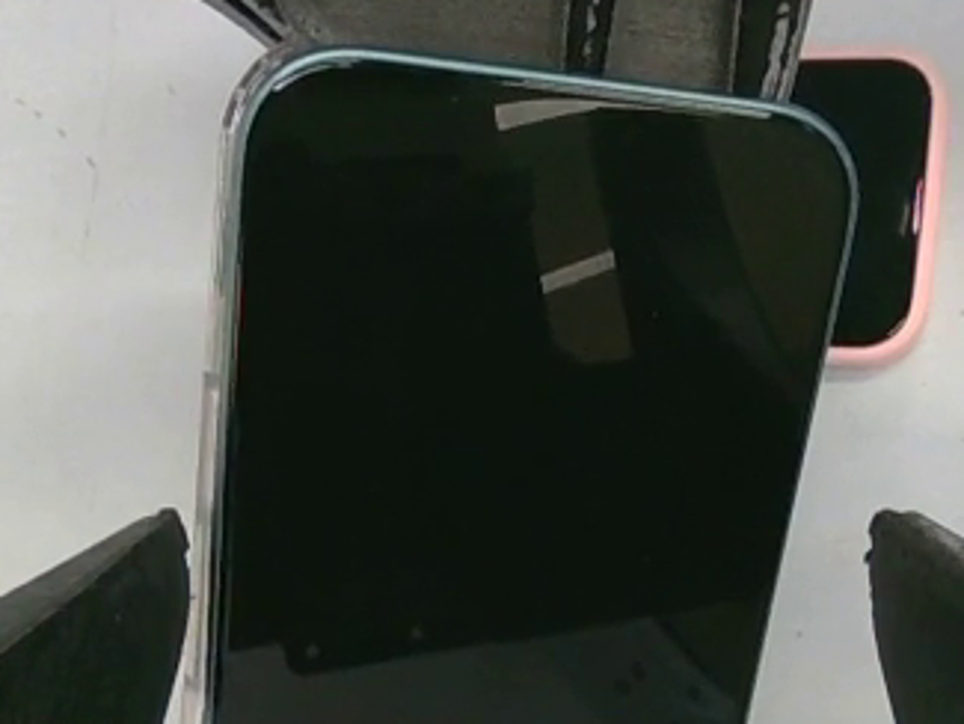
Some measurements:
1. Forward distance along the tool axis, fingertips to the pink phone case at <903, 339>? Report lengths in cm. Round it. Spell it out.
Ten centimetres
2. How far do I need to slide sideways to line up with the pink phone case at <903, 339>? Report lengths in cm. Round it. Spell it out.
Right by eight centimetres
